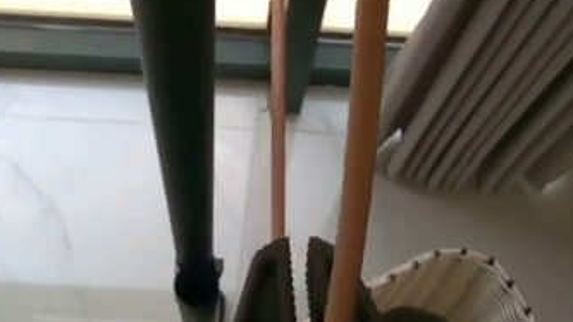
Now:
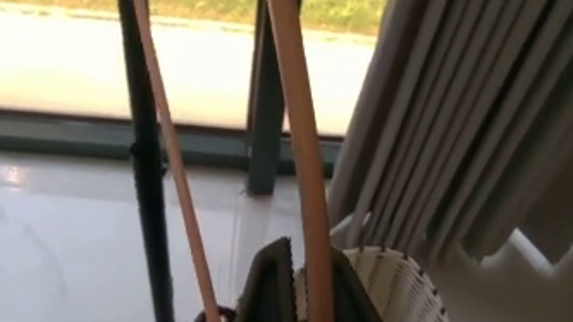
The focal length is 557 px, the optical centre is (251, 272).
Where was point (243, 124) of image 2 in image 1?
[265, 20]
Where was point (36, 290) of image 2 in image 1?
[39, 252]
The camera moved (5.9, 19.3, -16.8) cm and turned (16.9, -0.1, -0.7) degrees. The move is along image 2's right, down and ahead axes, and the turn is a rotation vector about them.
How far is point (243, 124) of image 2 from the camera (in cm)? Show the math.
Match in image 1: (265, 20)
Lens distortion: small
Corrected for the turn = (265, 20) rotated by (-16.9, 0.1, 0.7) degrees = (267, 199)
Shift in y = 199 − 124 = 75 px
Pixels from centre = 199 − 272 = -73 px
Depth = (focal length × move down − pixels from centre × move ahead) / shift = (557 × 19.3 − (-73) × (-16.8)) / 75 = (10750.1 − 1226.4) / 75 = 9523.7 / 75 = 127.0 cm
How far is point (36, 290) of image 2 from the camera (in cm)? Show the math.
Match in image 1: (39, 252)
Lens distortion: small
Corrected for the turn = (39, 252) rotated by (-16.9, 0.1, 0.7) degrees = (32, 417)
Shift in y = 417 − 290 = 127 px
Pixels from centre = 417 − 272 = 145 px
Depth = (focal length × move down − pixels from centre × move ahead) / shift = (557 × 19.3 − 145 × (-16.8)) / 127 = (10750.1 − (-2436)) / 127 = 13186.1 / 127 = 103.8 cm
